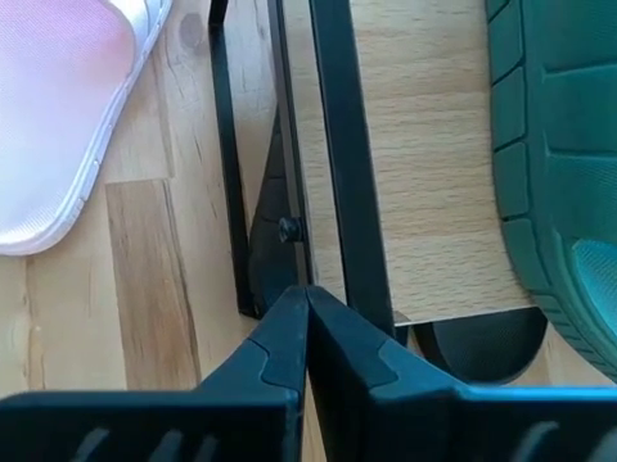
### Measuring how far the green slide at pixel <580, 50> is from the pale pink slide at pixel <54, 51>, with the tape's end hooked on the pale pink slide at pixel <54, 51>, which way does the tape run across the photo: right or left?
right

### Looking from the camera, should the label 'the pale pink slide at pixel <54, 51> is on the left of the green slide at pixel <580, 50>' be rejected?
no

